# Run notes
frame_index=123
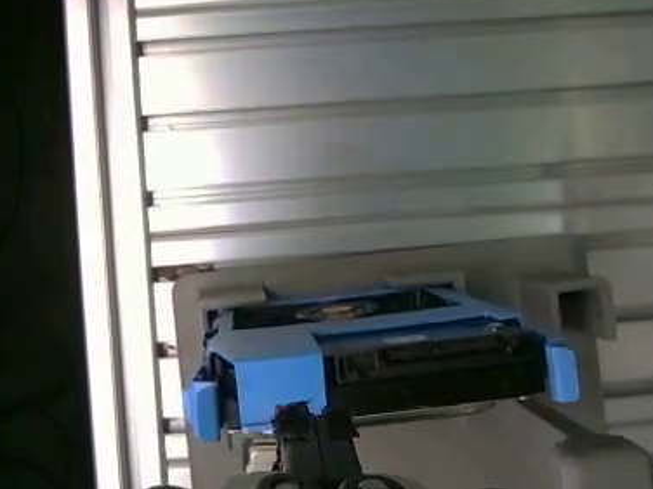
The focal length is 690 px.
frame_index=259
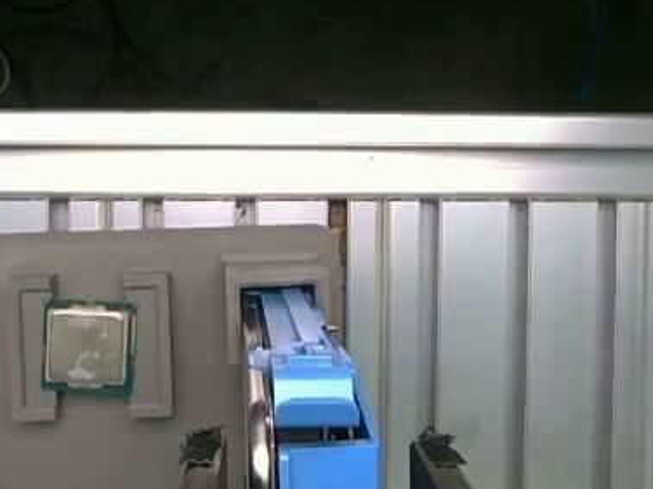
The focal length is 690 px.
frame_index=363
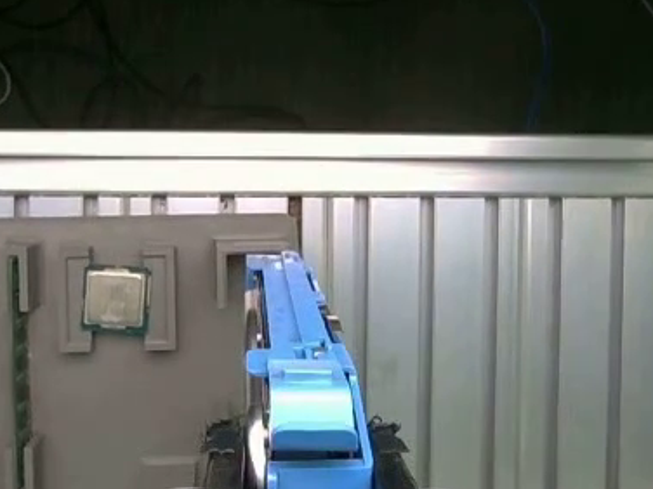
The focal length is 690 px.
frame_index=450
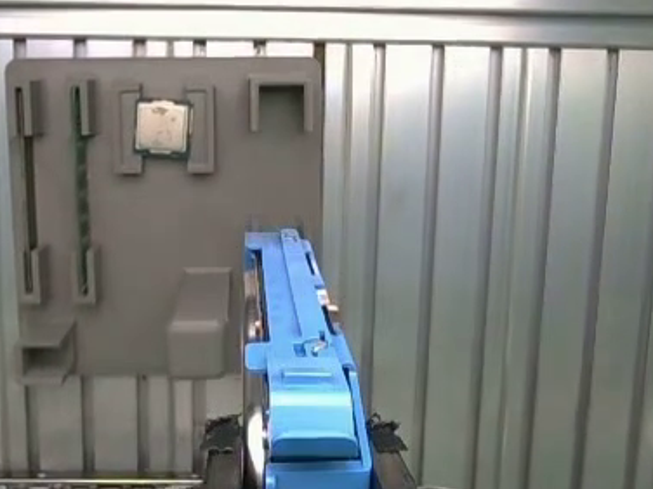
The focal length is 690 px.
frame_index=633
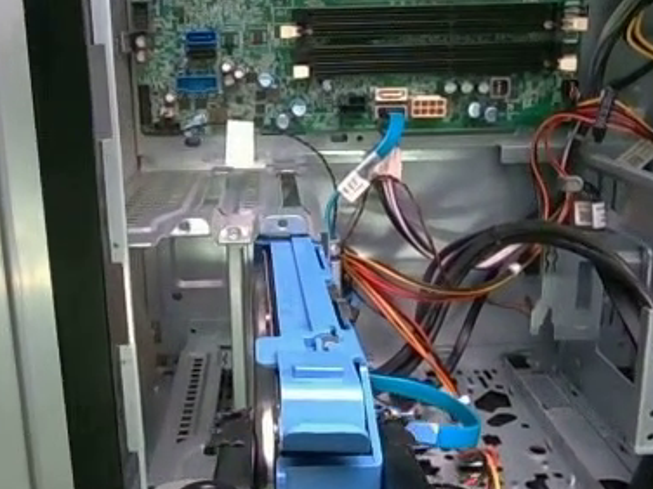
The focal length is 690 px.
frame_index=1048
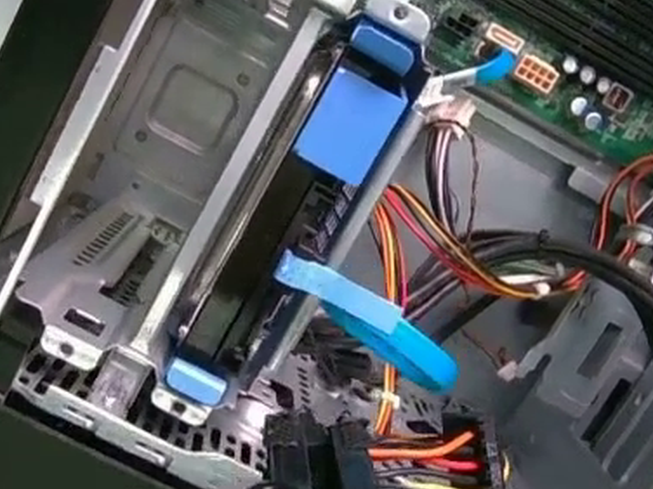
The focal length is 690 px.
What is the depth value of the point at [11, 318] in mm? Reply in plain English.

The point at [11, 318] sits about 178 mm away.

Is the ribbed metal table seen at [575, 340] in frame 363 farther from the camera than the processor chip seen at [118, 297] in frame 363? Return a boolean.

True

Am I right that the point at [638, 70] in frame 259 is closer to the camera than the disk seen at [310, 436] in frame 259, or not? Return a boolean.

False

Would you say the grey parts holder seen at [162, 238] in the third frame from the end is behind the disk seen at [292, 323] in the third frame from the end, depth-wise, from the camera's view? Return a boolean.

True

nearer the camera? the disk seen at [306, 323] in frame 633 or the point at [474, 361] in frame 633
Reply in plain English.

The disk seen at [306, 323] in frame 633 is closer to the camera.

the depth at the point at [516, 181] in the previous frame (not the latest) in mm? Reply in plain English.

About 408 mm from the camera.

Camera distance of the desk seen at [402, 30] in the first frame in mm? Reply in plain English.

361 mm.

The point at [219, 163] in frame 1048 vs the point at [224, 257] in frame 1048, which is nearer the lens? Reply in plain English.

The nearer one is the point at [224, 257] in frame 1048.

